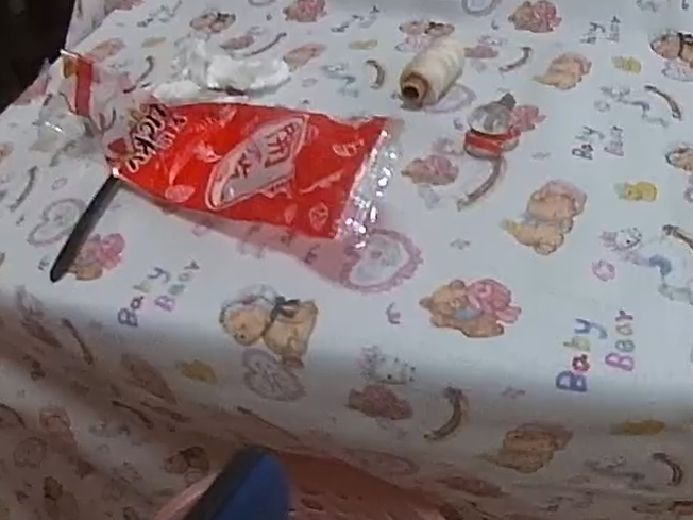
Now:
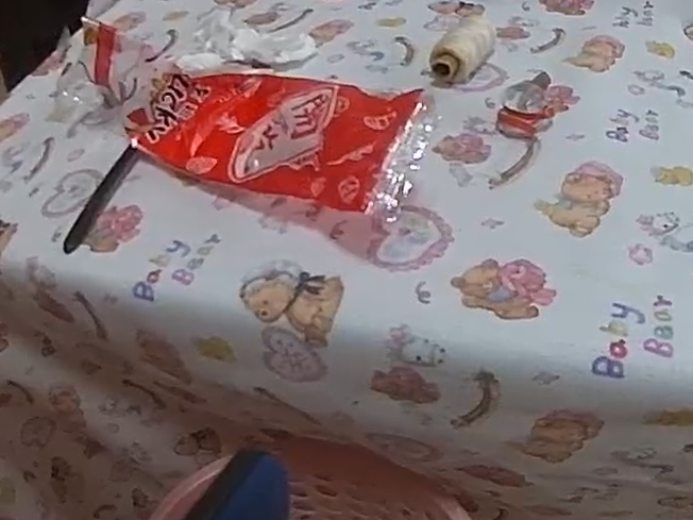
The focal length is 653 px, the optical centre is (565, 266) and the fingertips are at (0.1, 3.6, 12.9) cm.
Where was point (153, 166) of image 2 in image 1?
[134, 194]
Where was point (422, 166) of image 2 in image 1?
[389, 192]
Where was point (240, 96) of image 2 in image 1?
[216, 124]
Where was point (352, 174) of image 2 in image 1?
[322, 201]
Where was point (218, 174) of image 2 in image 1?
[196, 203]
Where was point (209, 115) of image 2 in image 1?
[187, 144]
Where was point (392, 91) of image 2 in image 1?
[360, 119]
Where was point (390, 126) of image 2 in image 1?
[357, 153]
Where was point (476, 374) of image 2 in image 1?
[445, 391]
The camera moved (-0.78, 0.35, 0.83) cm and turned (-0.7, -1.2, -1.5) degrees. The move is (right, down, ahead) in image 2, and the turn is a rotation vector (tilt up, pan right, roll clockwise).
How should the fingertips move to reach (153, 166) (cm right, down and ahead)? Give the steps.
Match in image 1: (134, 194)
Lens distortion: too large to triangulate
Estimated depth: about 25.2 cm
Right of the camera: about -18.8 cm
Down from the camera: about -4.6 cm
From the fingertips = (right, down, depth) - fingertips = (-18.8, -4.6, 25.2) - (0.1, 3.6, 12.9) = (-18.9, -8.2, 12.3) cm
Between the fingers? no
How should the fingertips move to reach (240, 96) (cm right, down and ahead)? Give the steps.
Match in image 1: (216, 124)
Lens distortion: too large to triangulate
Estimated depth: about 25.0 cm
Right of the camera: about -14.0 cm
Down from the camera: about -7.4 cm
From the fingertips = (right, down, depth) - fingertips = (-14.0, -7.4, 25.0) - (0.1, 3.6, 12.9) = (-14.1, -11.0, 12.1) cm
Between the fingers? no
